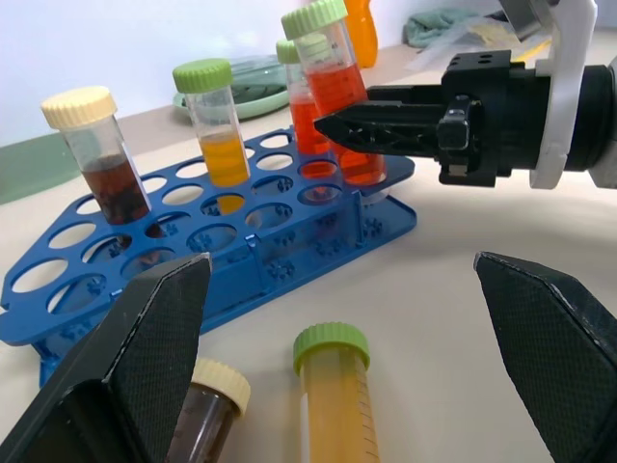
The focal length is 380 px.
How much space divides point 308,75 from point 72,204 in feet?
0.612

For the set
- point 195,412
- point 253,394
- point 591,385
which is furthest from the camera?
point 253,394

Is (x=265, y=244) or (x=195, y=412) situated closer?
(x=195, y=412)

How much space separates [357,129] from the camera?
0.674 feet

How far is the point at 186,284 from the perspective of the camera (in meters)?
0.084

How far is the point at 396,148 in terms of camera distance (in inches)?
7.81

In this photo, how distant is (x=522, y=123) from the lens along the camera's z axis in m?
0.172

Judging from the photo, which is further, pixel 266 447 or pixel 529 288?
pixel 266 447

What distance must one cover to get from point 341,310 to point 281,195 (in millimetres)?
79

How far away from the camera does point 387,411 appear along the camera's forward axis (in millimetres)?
163

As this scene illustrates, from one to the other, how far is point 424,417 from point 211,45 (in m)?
0.616

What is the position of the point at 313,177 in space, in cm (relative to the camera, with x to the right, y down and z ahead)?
(0.3, -3.7, 25.4)

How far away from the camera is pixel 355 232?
0.248m

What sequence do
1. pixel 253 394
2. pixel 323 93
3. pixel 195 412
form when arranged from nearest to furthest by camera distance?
pixel 195 412 < pixel 253 394 < pixel 323 93

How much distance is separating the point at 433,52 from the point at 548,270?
63.8 centimetres

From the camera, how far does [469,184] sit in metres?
0.202

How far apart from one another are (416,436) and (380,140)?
0.456 feet

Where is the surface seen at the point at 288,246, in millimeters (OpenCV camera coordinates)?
(-14, 8, 260)

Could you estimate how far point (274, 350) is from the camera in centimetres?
19.8

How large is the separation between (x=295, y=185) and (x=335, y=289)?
0.234ft

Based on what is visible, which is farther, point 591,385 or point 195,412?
point 195,412

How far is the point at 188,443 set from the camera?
13.8 centimetres

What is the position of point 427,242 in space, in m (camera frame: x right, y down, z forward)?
(0.077, 0.006, 0.251)
